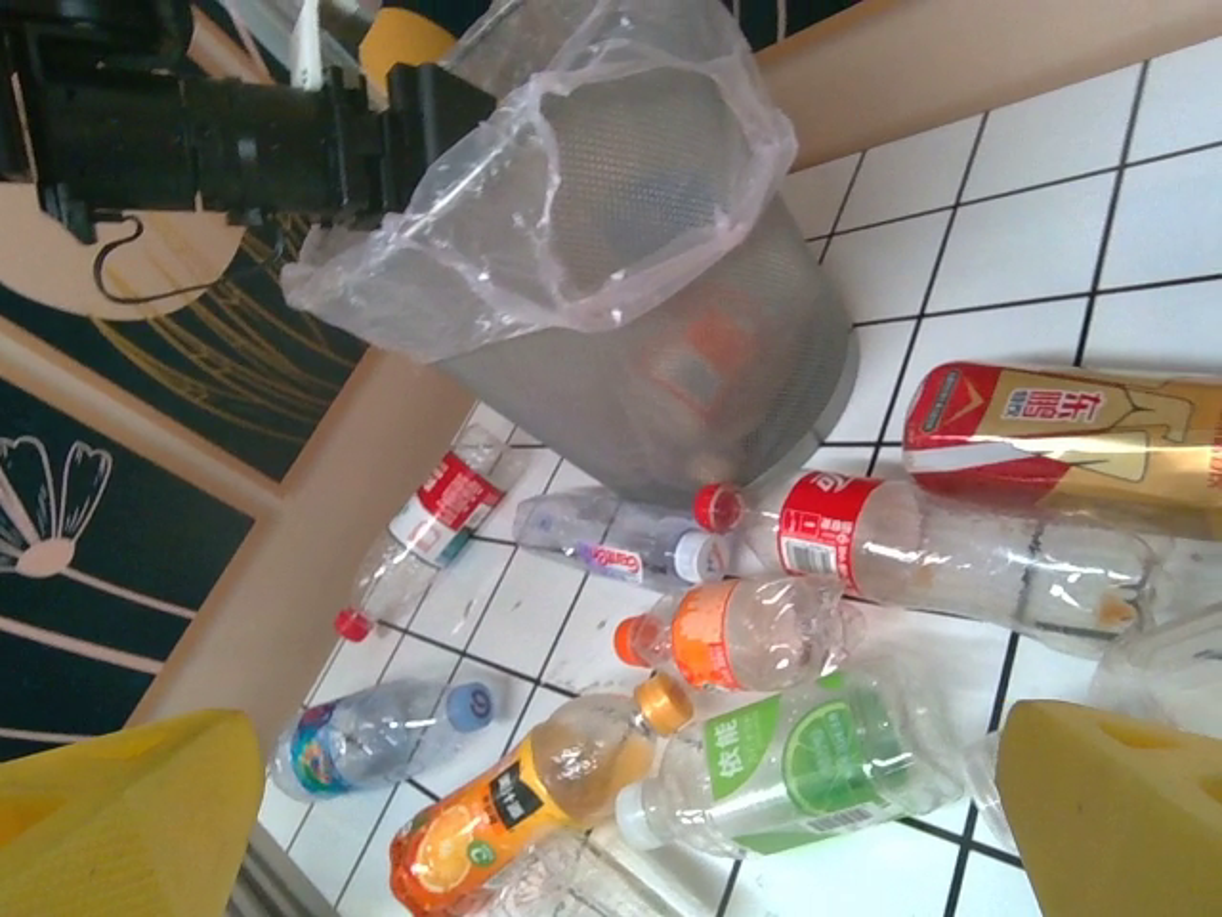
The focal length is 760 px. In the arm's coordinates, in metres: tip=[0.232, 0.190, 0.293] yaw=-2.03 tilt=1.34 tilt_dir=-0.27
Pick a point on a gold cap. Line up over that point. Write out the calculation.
Gold cap: pixel (663, 702)
Spot straight below the gripper: below the image
Error right in the image ≈ -0.153 m
Error up in the image ≈ 0.161 m
Image right, in the arm's axes = (cos(yaw), sin(yaw)) = (cos(-2.03), sin(-2.03)) = (-0.443, -0.896)
Image up, in the arm's axes = (-sin(yaw), cos(yaw)) = (0.896, -0.443)
Move = error right × image right + error up × image up = -0.153 × (-0.443, -0.896) + 0.161 × (0.896, -0.443) = (0.212, 0.066) m
Target = tip + move = (0.232, 0.190) + (0.212, 0.066) = (0.444, 0.256) m
Length of the move = √(0.212² + 0.066²) = 0.222 m
Lined up before the move (within 0.02 m)? 0.222 ≥ 0.02, so no
